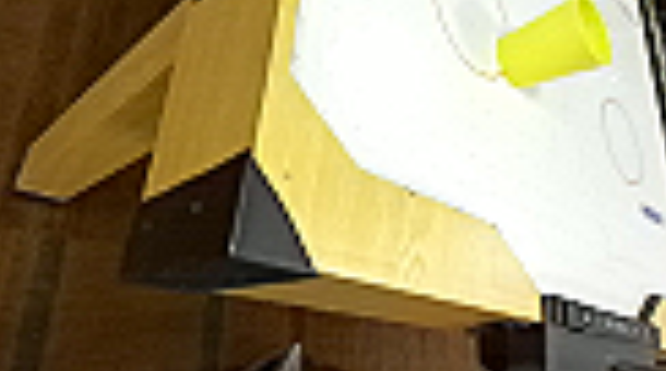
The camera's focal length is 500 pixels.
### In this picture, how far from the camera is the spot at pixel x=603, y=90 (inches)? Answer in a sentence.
The distance between the lens and the spot at pixel x=603, y=90 is 25.8 in.

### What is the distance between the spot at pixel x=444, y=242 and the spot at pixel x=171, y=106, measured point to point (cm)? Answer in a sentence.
The vector from the spot at pixel x=444, y=242 to the spot at pixel x=171, y=106 has a length of 21.0 cm.

